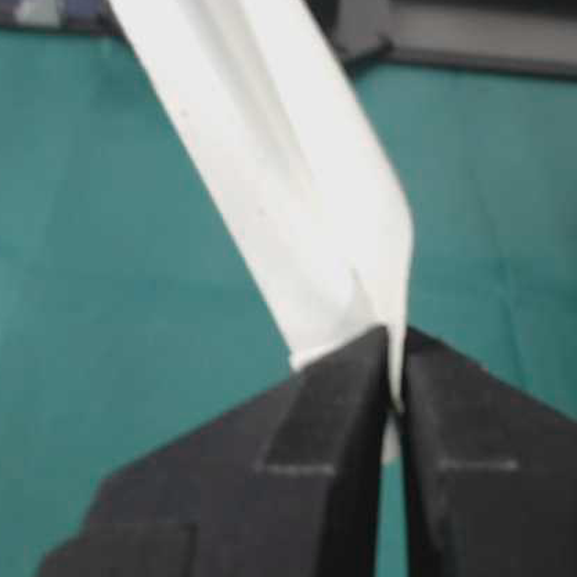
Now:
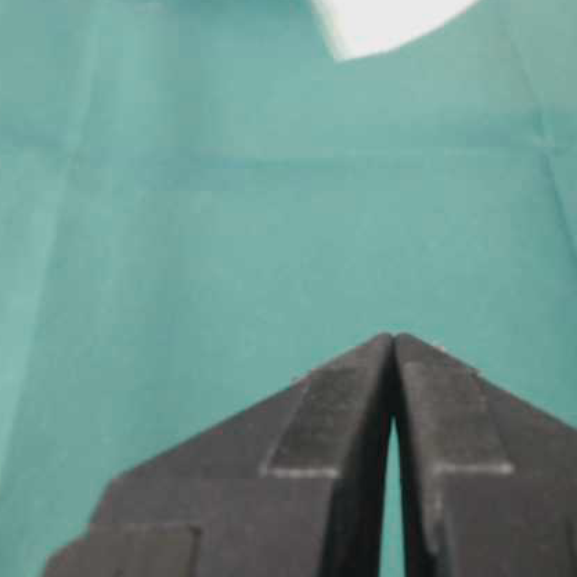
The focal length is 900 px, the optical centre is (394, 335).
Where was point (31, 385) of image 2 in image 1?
out of view
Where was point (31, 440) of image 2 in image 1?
out of view
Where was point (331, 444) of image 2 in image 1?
on the gripper
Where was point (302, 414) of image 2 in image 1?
on the gripper
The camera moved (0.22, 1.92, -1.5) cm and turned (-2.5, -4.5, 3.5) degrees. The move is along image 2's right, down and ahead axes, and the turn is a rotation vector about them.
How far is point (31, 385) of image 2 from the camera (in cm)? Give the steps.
Match in image 1: out of view, so can't triangulate
Estimated depth ≈ 38.3 cm
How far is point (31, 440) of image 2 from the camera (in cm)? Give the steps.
Match in image 1: out of view, so can't triangulate
Estimated depth ≈ 36.4 cm
